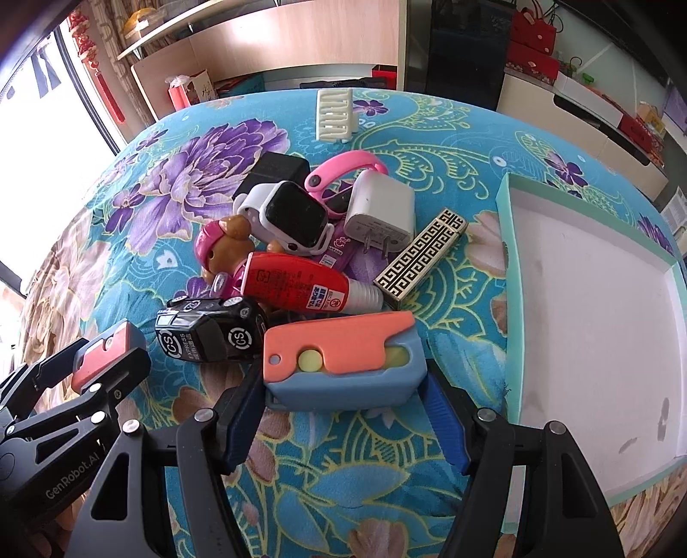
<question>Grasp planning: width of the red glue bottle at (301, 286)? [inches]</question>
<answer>1.0</answer>
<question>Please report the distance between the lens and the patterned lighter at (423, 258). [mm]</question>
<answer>150</answer>
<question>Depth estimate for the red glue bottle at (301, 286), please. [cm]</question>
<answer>12.5</answer>
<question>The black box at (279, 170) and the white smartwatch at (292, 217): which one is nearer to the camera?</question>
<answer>white smartwatch</answer>
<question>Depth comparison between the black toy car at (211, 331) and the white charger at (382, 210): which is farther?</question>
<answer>white charger</answer>
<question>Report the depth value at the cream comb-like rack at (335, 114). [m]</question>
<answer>0.189</answer>
